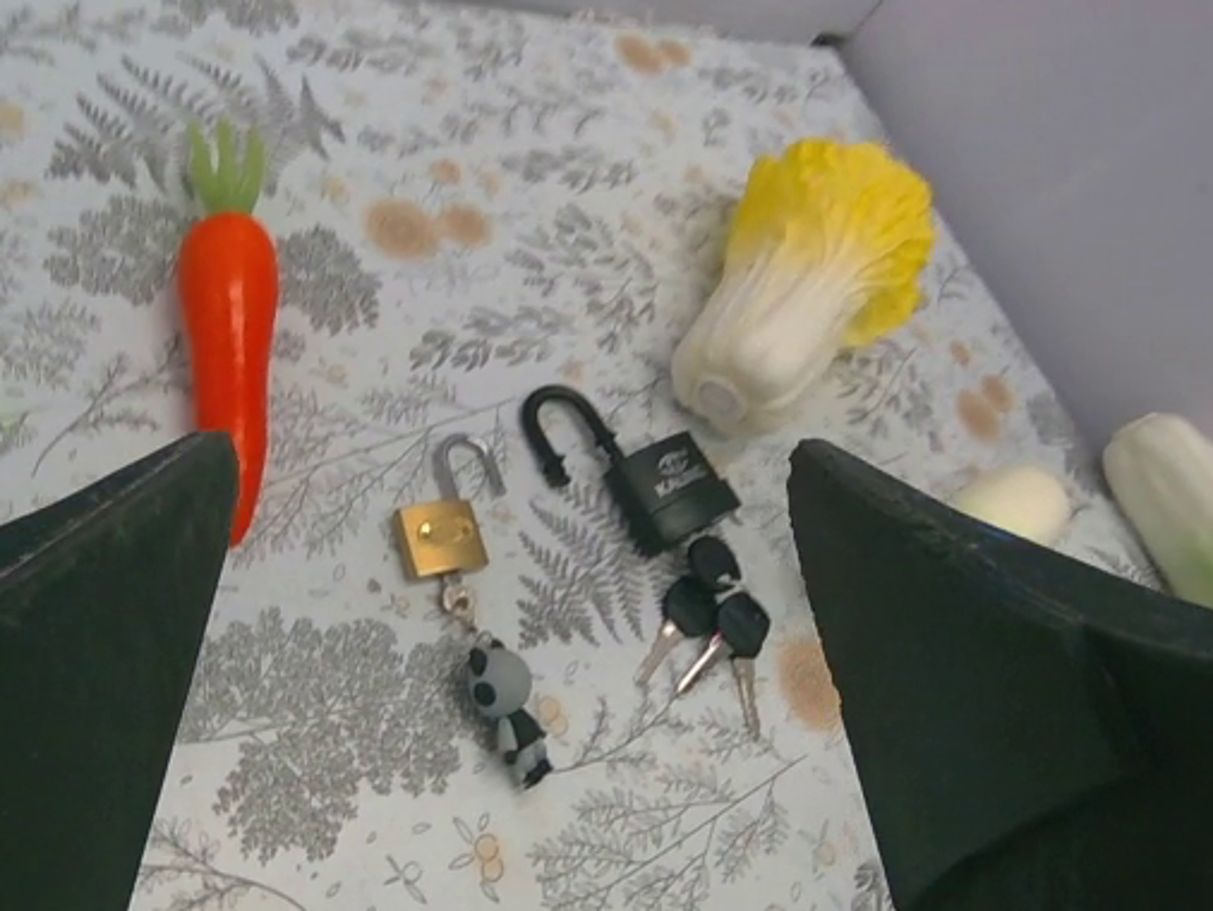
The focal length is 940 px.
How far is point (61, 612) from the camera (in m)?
0.094
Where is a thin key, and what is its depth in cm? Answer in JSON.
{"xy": [741, 634], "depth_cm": 45.0}
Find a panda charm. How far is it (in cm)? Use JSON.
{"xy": [497, 672], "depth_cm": 37.7}
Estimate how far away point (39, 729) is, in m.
0.090
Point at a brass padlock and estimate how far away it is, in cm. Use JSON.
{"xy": [437, 533], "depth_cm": 40.8}
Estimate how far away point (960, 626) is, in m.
0.092
